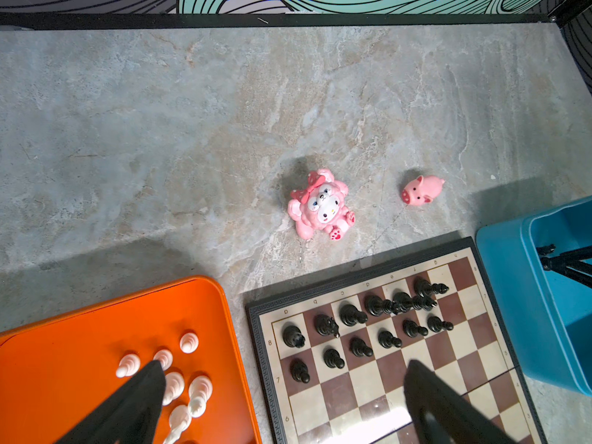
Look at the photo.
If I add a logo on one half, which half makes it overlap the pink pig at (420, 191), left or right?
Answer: Right.
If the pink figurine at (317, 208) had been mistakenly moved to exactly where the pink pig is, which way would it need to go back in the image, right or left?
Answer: Left.
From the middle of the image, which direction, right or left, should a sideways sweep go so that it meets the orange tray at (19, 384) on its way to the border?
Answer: Left.
